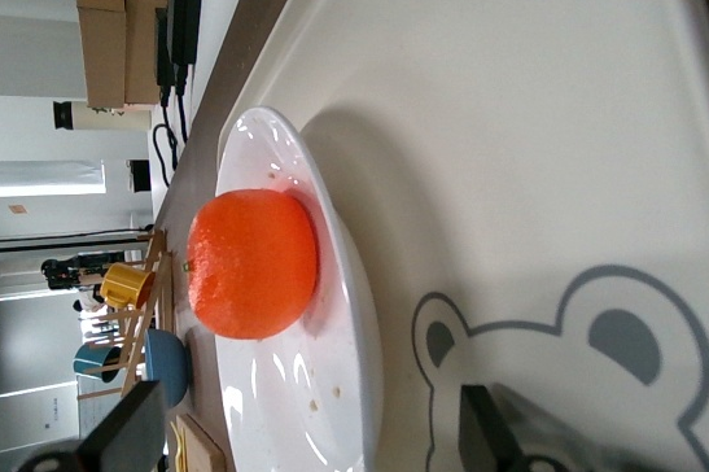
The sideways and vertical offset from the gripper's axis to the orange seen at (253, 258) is 31 millimetres to the left and 33 millimetres up.
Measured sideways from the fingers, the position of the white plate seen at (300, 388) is 16 millimetres to the left.
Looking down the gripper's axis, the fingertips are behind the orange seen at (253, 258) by 58 millimetres.
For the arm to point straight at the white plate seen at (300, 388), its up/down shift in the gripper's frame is 52 millimetres down.
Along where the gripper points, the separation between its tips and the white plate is 110 millimetres.
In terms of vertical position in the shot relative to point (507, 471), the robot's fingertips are further up.
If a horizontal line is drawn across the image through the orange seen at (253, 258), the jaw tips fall below it.
